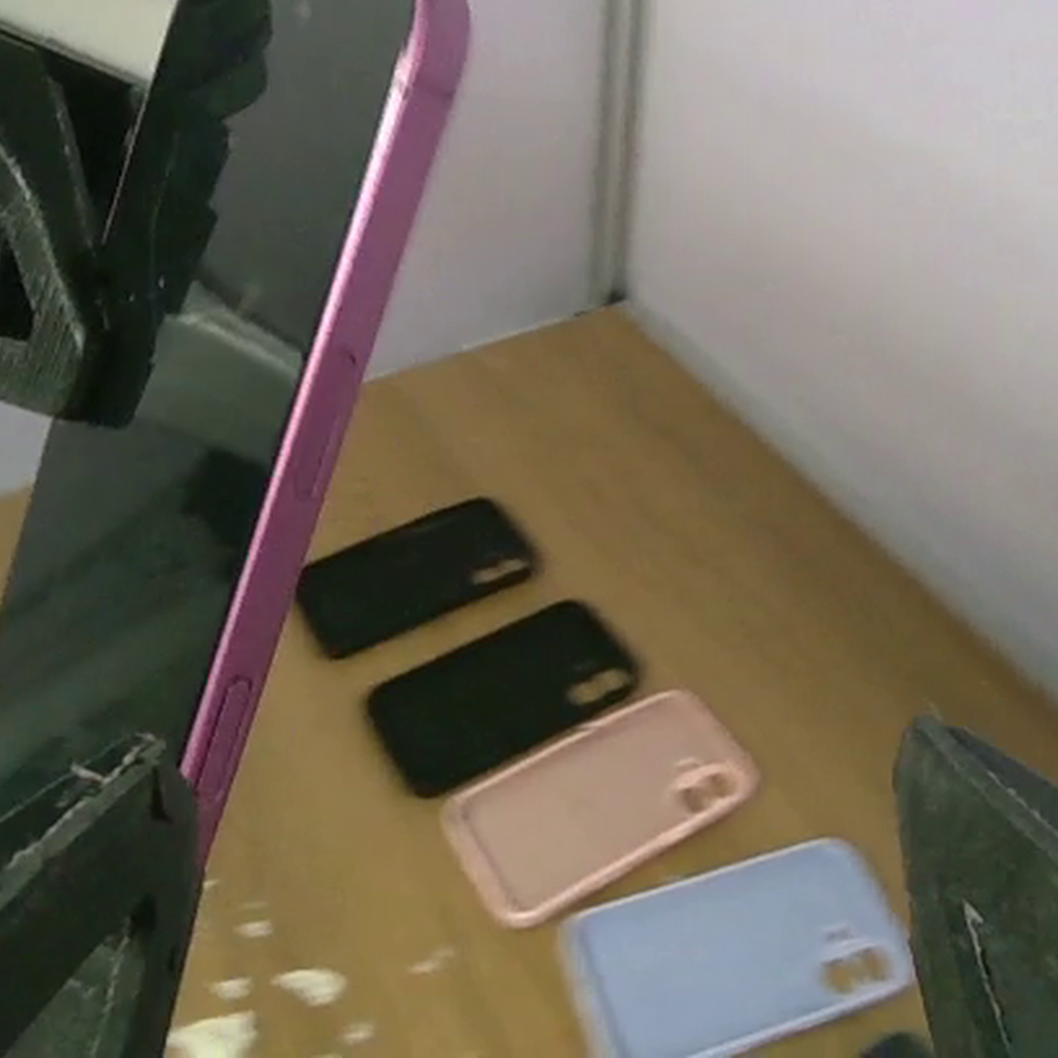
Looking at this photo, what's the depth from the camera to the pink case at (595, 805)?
52.7 centimeters

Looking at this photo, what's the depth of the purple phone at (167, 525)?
13.4 centimeters

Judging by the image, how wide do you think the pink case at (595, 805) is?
7.6 centimeters

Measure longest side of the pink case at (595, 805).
15.9 centimeters

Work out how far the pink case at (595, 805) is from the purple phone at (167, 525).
43.9 centimeters

